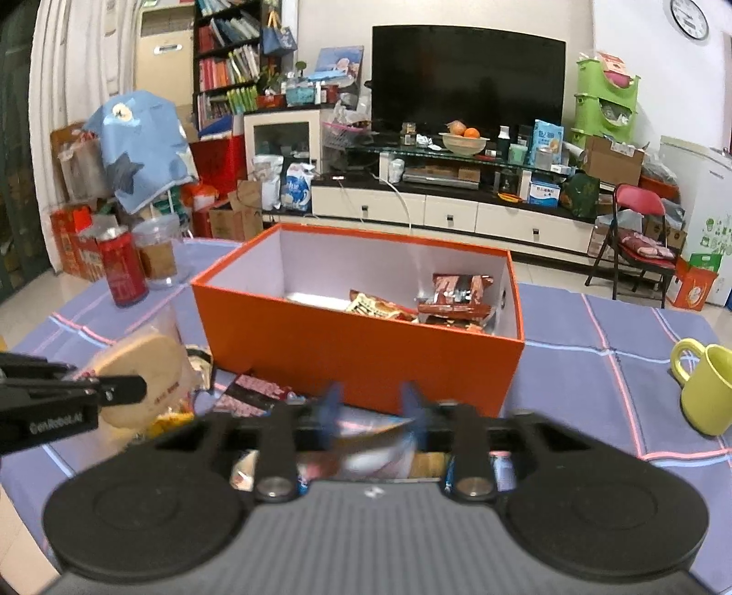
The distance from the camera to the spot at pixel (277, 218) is 1.749 m.
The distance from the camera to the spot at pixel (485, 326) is 0.354 m.
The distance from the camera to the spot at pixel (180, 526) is 0.040 m.
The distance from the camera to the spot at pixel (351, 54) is 1.762 m.
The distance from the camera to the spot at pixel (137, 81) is 1.491 m.
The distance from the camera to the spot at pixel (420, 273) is 0.402 m.
